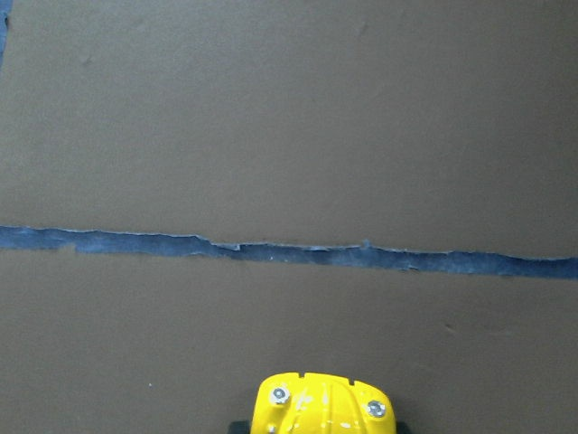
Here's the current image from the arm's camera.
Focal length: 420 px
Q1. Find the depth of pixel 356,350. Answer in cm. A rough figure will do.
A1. 17cm

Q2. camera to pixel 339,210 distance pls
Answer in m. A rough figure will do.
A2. 0.18m

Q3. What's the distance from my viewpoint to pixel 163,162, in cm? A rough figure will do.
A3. 18cm

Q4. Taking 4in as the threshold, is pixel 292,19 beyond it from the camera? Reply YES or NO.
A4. YES

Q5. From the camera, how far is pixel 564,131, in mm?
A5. 194mm

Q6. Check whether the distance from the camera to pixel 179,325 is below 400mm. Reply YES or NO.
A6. YES

